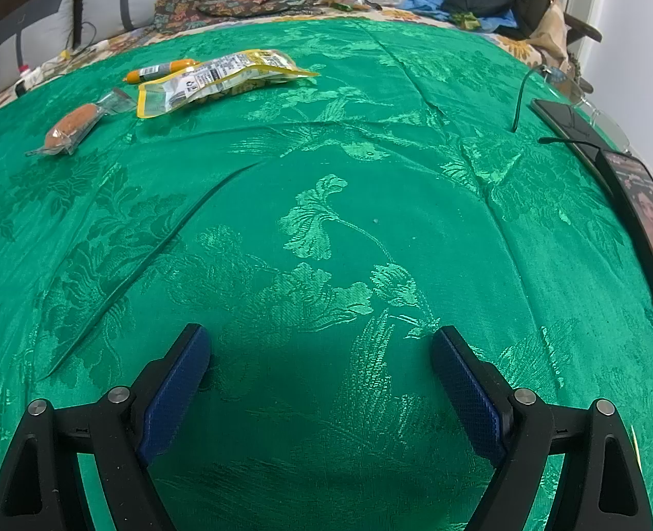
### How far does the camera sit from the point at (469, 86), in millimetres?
262mm.

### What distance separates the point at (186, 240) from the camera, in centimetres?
14.8cm.

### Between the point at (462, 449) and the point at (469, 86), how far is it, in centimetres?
31.5cm.

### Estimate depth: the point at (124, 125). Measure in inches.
8.6in.

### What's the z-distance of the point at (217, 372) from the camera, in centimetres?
11.3cm.

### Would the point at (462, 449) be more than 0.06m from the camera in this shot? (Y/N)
Y.

